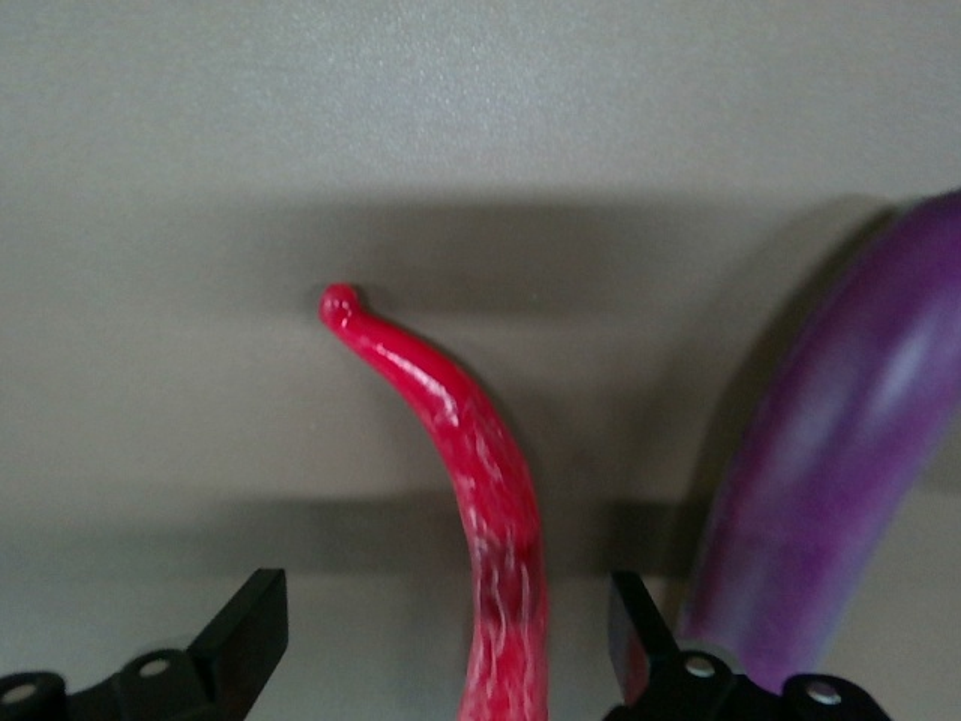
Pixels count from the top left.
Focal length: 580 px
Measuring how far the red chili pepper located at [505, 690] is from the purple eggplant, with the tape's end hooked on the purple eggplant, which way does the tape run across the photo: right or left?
Left
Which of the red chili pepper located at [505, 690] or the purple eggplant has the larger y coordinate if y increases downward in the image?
The red chili pepper
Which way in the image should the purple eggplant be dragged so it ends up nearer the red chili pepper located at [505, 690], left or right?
Left
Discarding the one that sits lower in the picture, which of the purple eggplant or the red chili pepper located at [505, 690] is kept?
The purple eggplant
